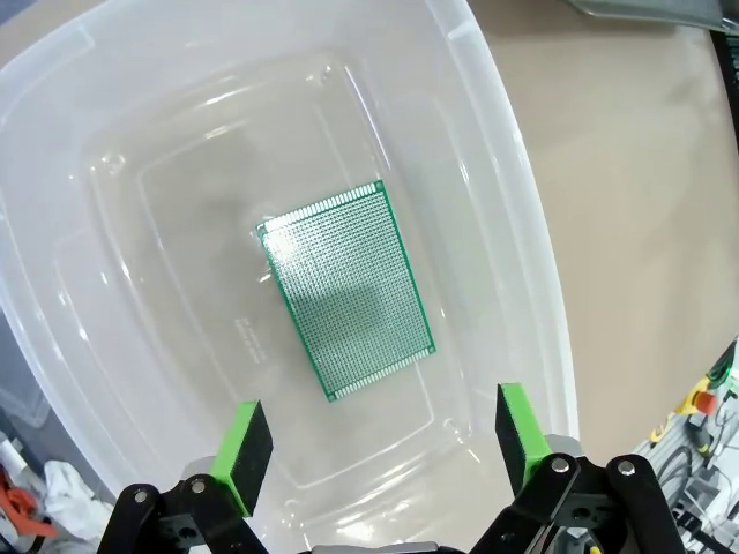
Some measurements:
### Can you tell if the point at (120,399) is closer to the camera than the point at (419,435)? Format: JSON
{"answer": true}

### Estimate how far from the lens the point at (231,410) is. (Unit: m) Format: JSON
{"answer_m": 0.247}

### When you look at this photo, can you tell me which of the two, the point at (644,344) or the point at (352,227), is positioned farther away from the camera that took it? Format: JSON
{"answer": "point at (644,344)"}

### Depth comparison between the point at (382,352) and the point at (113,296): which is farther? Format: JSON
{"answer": "point at (382,352)"}

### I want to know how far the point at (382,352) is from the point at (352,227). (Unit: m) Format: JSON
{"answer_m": 0.081}

